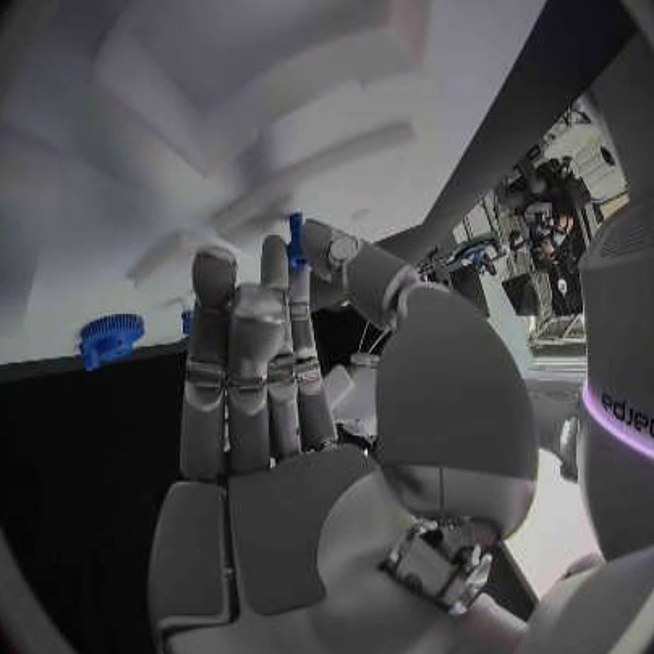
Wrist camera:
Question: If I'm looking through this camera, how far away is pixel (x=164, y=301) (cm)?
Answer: The depth is 15.6 centimeters.

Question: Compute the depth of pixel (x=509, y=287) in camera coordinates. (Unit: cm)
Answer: The depth is 299.4 centimeters.

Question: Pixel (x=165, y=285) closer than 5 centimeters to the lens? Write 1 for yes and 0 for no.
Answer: 0

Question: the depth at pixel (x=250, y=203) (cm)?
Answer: It's about 9.9 centimeters away.

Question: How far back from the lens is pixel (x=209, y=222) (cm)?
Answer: 10.0 centimeters from the camera.

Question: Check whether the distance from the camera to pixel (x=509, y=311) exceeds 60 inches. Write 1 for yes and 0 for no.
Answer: 1

